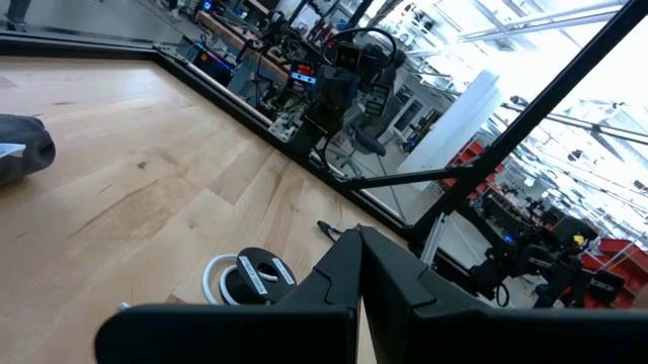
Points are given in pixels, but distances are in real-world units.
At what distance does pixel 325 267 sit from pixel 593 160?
532.2cm

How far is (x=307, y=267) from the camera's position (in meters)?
0.43

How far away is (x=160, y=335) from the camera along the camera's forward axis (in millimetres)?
36

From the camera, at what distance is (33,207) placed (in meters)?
0.26

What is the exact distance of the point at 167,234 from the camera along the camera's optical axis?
12.82 inches

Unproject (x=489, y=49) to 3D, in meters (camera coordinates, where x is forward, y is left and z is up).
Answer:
(4.608, -2.319, 1.927)

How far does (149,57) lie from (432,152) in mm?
4124

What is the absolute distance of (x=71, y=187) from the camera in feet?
0.98

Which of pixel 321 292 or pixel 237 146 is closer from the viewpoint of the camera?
pixel 321 292

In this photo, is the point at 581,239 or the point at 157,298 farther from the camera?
the point at 581,239

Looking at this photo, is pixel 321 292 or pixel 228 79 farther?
pixel 228 79

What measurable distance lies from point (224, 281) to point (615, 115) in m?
5.21

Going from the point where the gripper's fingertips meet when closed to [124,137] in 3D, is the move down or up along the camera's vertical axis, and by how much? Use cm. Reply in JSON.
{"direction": "up", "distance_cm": 8.0}

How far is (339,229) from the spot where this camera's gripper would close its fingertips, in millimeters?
495

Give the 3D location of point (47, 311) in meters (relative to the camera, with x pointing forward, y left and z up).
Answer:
(0.207, 0.178, -0.081)

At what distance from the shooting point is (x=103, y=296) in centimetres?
23.6

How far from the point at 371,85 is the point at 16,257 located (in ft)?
1.66

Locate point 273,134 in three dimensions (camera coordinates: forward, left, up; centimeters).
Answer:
(74.3, 11.8, 11.3)

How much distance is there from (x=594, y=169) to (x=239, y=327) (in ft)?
17.60

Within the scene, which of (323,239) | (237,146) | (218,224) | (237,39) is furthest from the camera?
(237,39)

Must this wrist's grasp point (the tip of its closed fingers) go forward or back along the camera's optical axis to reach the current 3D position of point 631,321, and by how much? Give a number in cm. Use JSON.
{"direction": "back", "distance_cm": 7.5}

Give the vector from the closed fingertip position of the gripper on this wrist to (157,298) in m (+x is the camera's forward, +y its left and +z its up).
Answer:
(0.152, 0.146, -0.073)

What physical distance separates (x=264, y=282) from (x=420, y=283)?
26.1cm

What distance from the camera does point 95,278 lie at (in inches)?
9.59

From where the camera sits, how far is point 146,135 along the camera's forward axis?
1.476 feet

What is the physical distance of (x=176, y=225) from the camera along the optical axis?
343mm

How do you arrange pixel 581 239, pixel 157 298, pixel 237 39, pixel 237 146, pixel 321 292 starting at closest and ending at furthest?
pixel 321 292 < pixel 157 298 < pixel 237 146 < pixel 581 239 < pixel 237 39
